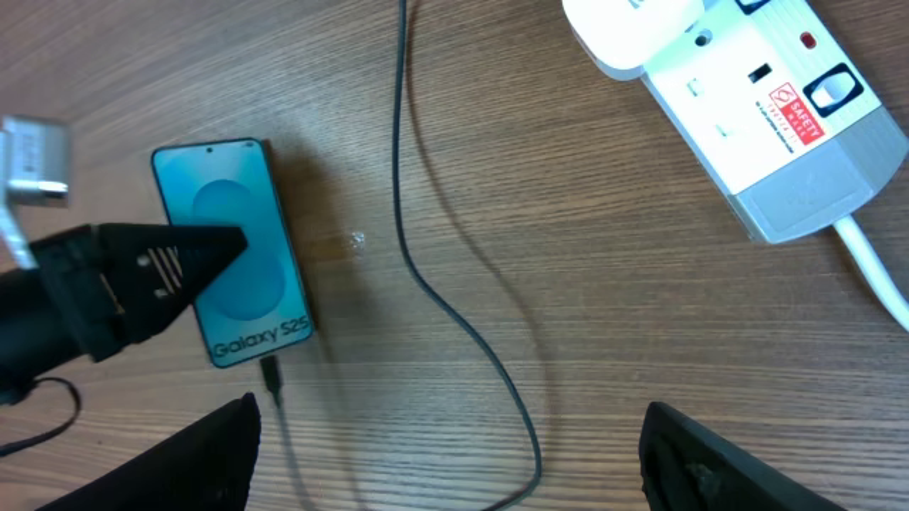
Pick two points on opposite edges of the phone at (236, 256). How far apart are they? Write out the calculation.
True size ~ 14.6 cm
Edge pixels: (204, 143), (264, 353)
Size in the image = sqrt((264 - 204)**2 + (353 - 143)**2) = 218 px
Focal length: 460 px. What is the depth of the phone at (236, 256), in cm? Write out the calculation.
Distance from the camera = focal length * true size / size in the image = 460 * 14.6 / 218 = 30.8 cm
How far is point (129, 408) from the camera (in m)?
0.42
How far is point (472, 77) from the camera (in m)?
0.27
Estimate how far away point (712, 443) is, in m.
0.07
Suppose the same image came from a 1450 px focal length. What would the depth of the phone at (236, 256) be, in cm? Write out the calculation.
Distance from the camera = focal length * true size / size in the image = 1450 * 14.6 / 218 = 97.1 cm
